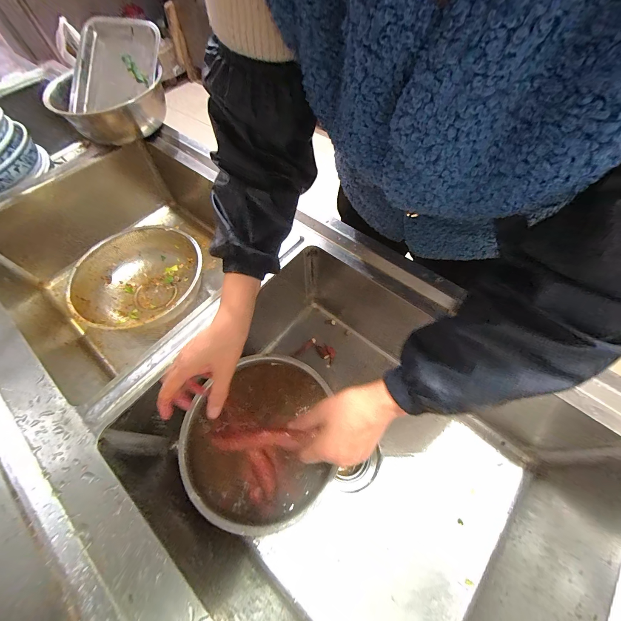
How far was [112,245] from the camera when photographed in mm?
647

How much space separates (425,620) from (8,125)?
111.1 cm

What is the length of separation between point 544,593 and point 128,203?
1.029 meters

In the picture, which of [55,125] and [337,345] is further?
[55,125]

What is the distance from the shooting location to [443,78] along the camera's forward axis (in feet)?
0.486

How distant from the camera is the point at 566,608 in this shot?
27.6 cm

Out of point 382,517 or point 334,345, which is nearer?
point 382,517

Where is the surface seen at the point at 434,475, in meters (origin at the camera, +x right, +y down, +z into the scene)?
(0.207, 0.277, 0.459)

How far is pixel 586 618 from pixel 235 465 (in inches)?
15.95

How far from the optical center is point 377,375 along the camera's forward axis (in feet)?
1.758

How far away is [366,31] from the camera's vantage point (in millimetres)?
152

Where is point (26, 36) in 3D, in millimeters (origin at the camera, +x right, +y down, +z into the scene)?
(-1533, -1475, 1479)

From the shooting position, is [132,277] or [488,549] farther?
[132,277]

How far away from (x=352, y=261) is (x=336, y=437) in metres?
0.263

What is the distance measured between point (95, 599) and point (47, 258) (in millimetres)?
651

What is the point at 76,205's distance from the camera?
630 mm

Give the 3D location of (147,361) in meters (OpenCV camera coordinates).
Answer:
(-0.221, 0.069, 0.374)

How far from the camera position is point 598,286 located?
0.590ft

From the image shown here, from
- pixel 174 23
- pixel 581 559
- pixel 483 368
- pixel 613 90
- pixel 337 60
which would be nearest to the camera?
pixel 613 90

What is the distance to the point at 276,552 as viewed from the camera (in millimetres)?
409

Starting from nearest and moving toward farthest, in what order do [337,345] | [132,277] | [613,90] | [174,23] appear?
[613,90] → [337,345] → [132,277] → [174,23]

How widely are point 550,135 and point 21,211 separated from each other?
0.820 m

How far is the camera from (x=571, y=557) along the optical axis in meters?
0.308
